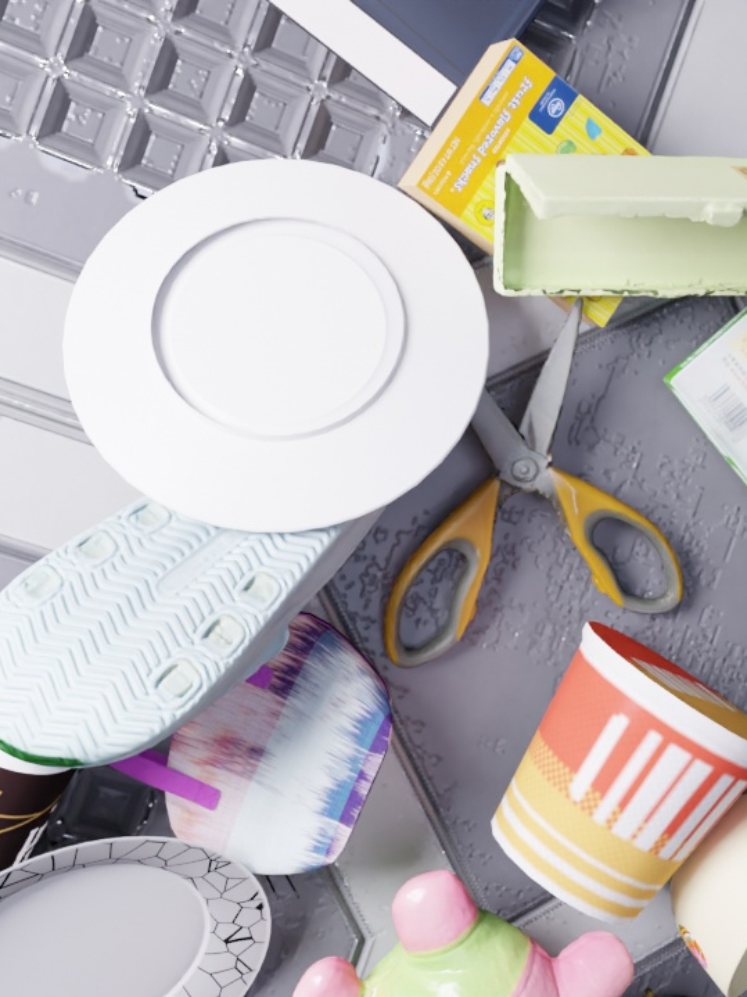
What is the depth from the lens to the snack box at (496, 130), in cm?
67.6
